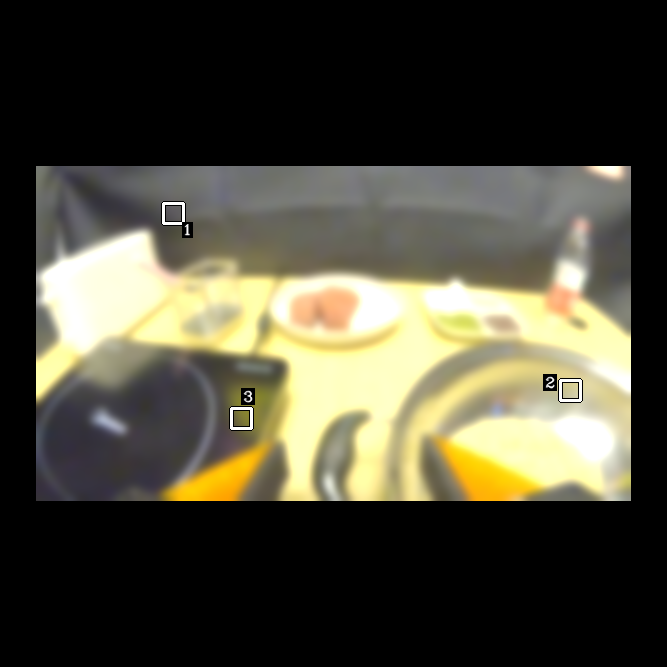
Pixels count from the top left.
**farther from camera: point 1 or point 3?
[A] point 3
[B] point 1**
[B]

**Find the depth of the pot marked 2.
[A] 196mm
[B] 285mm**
[A]

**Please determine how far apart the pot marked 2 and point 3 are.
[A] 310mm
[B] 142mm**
[A]

